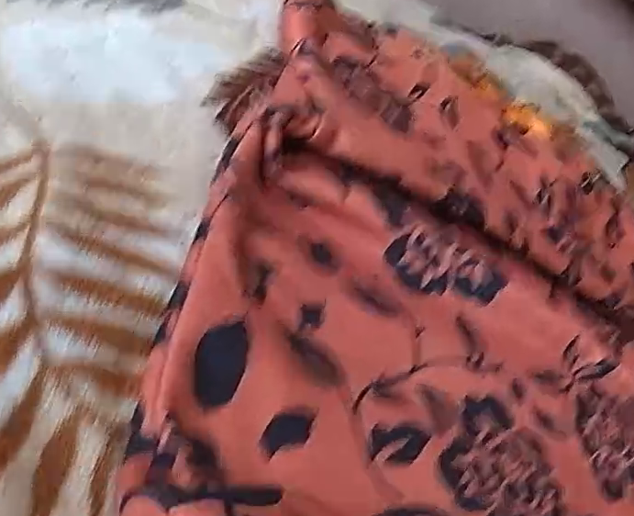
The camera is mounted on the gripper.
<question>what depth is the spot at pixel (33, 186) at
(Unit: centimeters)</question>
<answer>18.9</answer>
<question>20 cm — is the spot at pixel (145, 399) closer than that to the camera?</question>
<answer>Yes</answer>
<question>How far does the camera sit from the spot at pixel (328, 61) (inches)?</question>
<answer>12.9</answer>
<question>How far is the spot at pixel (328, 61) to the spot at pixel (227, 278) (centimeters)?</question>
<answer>18.9</answer>
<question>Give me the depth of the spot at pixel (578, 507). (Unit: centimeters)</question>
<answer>22.8</answer>
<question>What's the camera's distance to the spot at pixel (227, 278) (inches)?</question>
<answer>7.7</answer>
